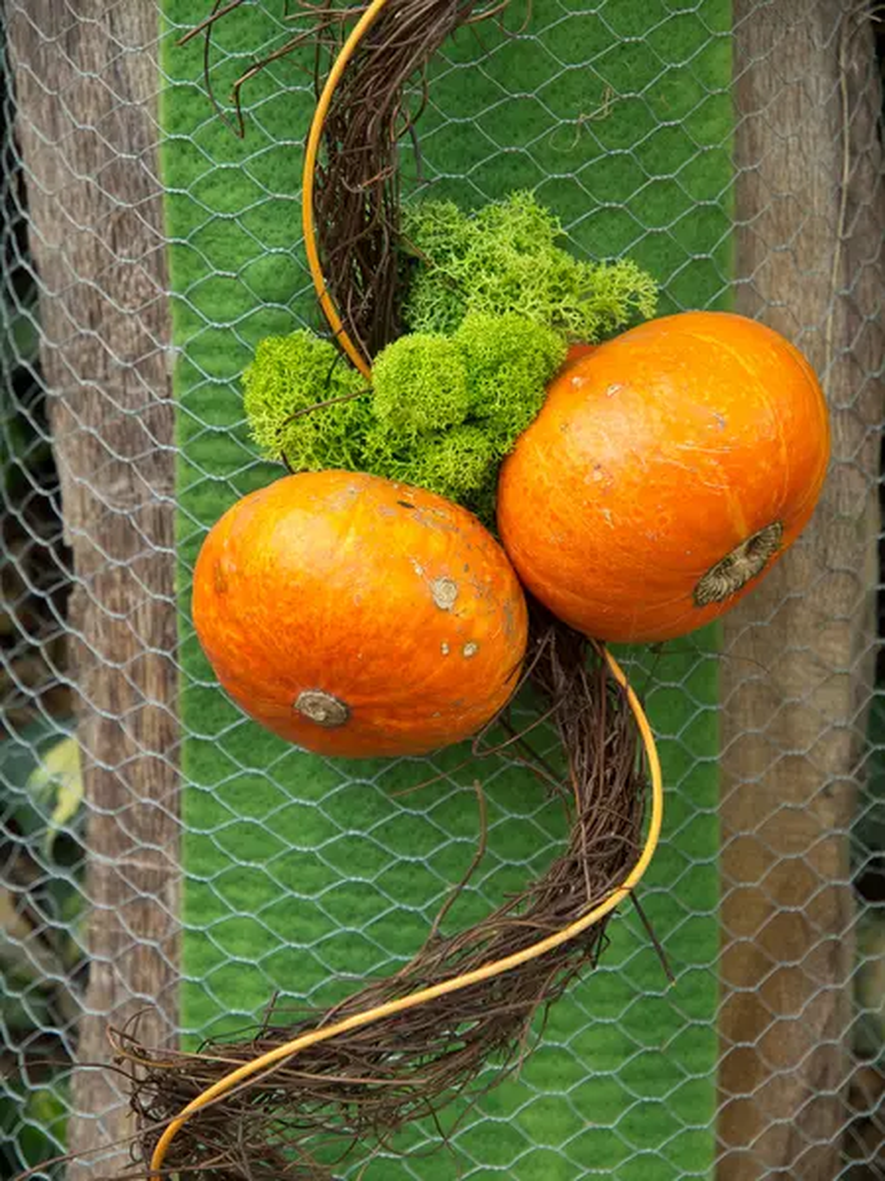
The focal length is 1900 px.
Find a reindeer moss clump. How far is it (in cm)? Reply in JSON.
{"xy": [445, 355], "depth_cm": 77.8}
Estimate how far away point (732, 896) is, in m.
0.955
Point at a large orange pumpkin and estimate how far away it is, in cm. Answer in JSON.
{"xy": [358, 613], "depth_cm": 75.3}
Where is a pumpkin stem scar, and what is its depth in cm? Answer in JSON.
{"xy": [738, 565], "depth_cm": 78.4}
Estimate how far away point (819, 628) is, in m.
0.951
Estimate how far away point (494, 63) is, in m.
0.888
